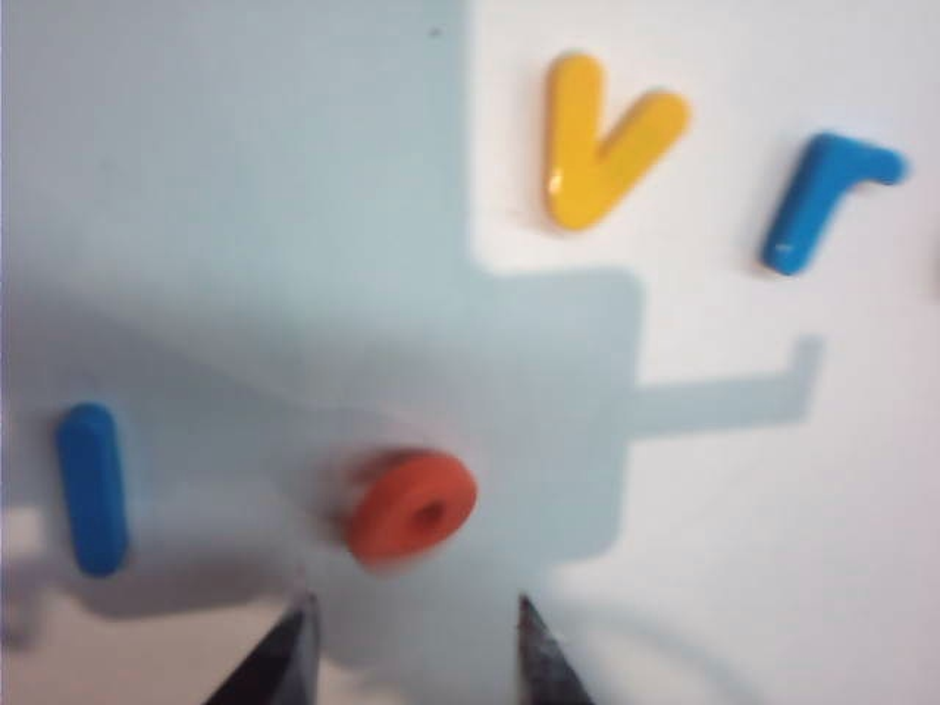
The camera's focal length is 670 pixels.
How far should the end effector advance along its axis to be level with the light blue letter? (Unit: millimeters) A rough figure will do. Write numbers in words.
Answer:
forty-eight millimetres
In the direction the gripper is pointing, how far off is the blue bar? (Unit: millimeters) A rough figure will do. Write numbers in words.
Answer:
twenty-one millimetres
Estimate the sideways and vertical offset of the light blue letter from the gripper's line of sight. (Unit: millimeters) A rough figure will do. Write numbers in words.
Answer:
right sixty-five millimetres and up forty-five millimetres
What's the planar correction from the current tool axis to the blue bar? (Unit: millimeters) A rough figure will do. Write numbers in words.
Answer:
left fifty-seven millimetres and up three millimetres
